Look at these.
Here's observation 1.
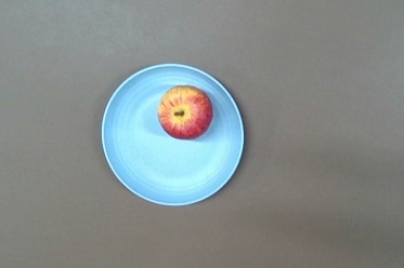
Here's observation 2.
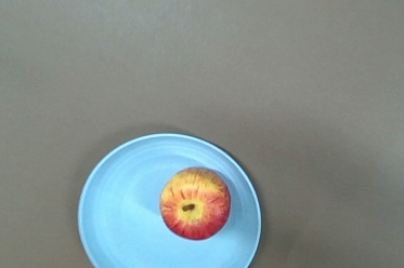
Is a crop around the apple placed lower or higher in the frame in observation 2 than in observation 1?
lower
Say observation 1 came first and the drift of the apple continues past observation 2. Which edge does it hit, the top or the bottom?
the bottom
